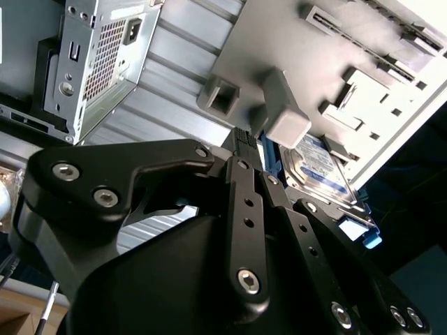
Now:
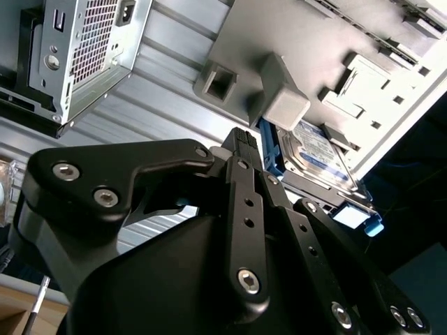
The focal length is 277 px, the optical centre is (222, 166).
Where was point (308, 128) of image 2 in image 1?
[309, 140]
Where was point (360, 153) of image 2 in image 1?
[359, 163]
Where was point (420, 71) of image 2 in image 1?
[417, 85]
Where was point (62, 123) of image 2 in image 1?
[74, 143]
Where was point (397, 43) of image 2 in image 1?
[394, 60]
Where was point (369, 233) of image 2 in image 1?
[367, 245]
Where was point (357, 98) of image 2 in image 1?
[356, 111]
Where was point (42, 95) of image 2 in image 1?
[56, 118]
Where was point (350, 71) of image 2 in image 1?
[349, 86]
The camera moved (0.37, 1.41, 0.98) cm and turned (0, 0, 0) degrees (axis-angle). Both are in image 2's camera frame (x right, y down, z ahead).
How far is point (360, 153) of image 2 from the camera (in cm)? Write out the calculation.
Match in image 1: (359, 163)
Lens distortion: small
With the camera's turn undone = (359, 163) rotated by (0, 0, 0) degrees = (359, 163)
Disparity in y = 163 - 153 = 10 px
Pixels from centre = 163 - 166 = -3 px
Depth = (focal length × move down - pixels from centre × move ahead) / disparity = (277 × 1.41 - (-3) × 0.98) / 10 = (390.57 - (-2.94)) / 10 = 393.51 / 10 = 39.4 cm
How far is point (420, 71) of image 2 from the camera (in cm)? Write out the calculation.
Match in image 1: (417, 85)
Lens distortion: small
With the camera's turn undone = (417, 85) rotated by (0, 0, 0) degrees = (417, 85)
Disparity in y = 85 - 71 = 14 px
Pixels from centre = 85 - 166 = -81 px
Depth = (focal length × move down - pixels from centre × move ahead) / disparity = (277 × 1.41 - (-81) × 0.98) / 14 = (390.57 - (-79.38)) / 14 = 469.95 / 14 = 33.6 cm
